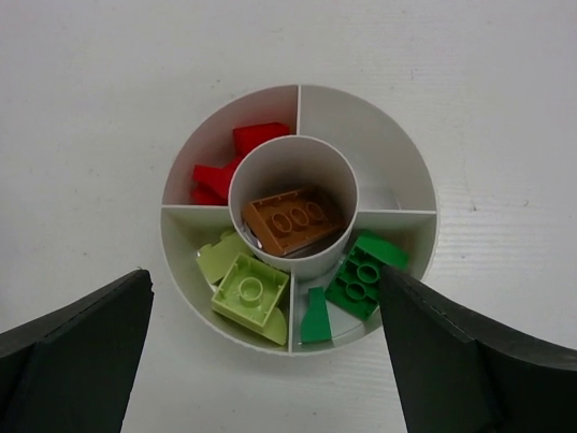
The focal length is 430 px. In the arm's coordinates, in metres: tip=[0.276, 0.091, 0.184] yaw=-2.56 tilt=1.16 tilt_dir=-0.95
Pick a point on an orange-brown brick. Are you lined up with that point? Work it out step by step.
Orange-brown brick: pixel (290, 220)
Spot straight below the gripper: (284, 301)
Gap right in the image ~ 0.005 m
Gap up in the image ~ 0.044 m
Image right, in the arm's axes = (cos(yaw), sin(yaw)) = (cos(-2.56), sin(-2.56)) = (-0.836, -0.549)
Image up, in the arm's axes = (-sin(yaw), cos(yaw)) = (0.549, -0.836)
Move = gap right * image right + gap up * image up = 0.005 * (-0.836, -0.549) + 0.044 * (0.549, -0.836) = (0.020, -0.040) m
Target = tip + move = (0.276, 0.091) + (0.020, -0.040) = (0.296, 0.051) m
Distance to move = sqrt(0.020**2 + (-0.040)**2) = 0.045 m
Lined up (within 0.02 m)? 0.045 >= 0.02, so no
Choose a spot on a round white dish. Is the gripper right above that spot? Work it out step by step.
Round white dish: pixel (419, 167)
Spot straight below the gripper: (284, 301)
Gap right in the image ~ 0.075 m
Gap up in the image ~ 0.068 m
Image right, in the arm's axes = (cos(yaw), sin(yaw)) = (cos(-2.56), sin(-2.56)) = (-0.836, -0.549)
Image up, in the arm's axes = (-sin(yaw), cos(yaw)) = (0.549, -0.836)
Move = gap right * image right + gap up * image up = 0.075 * (-0.836, -0.549) + 0.068 * (0.549, -0.836) = (-0.025, -0.098) m
Target = tip + move = (0.276, 0.091) + (-0.025, -0.098) = (0.251, -0.007) m
Distance to move = sqrt((-0.025)**2 + (-0.098)**2) = 0.101 m
Lined up (within 0.02 m)? 0.101 >= 0.02, so no
